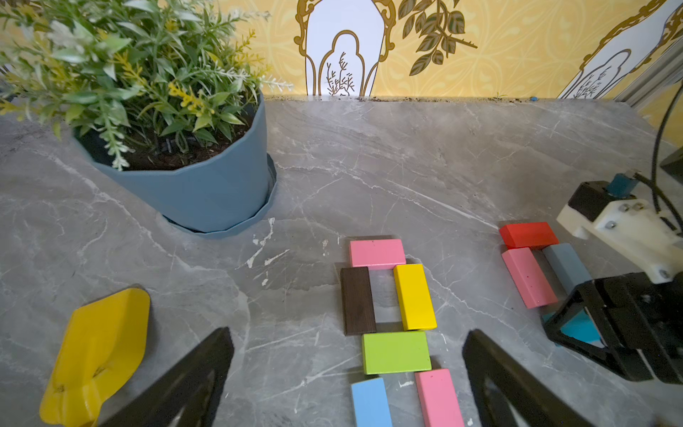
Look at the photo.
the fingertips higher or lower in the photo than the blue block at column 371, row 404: higher
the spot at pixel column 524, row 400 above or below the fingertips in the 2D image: below
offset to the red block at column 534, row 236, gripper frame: right: 237 mm, then down: 77 mm, then forward: 185 mm
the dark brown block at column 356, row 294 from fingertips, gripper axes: right: 14 mm, then down: 94 mm, then forward: 114 mm
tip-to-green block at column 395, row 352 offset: right: 47 mm, then down: 120 mm, then forward: 75 mm
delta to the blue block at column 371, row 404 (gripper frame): right: 23 mm, then down: 137 mm, then forward: 44 mm
